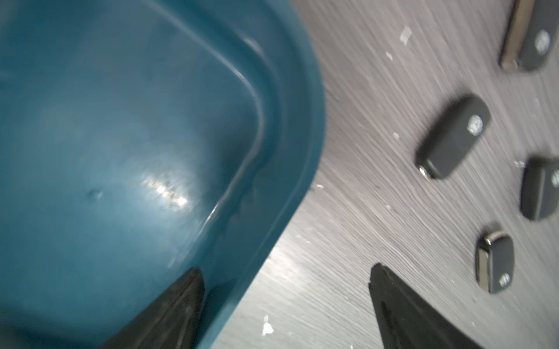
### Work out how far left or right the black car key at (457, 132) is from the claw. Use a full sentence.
The lateral shift required before the jaws line up with the black car key at (457, 132) is 134 mm right.

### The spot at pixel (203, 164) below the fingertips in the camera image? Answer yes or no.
No.

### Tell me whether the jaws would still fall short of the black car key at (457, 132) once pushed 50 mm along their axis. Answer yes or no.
Yes

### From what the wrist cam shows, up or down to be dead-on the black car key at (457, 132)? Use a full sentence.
For pointing at the black car key at (457, 132), the required shift in the wrist image is up.

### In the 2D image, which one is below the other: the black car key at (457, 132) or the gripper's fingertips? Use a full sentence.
The gripper's fingertips appear below the black car key at (457, 132) in the 2D image.

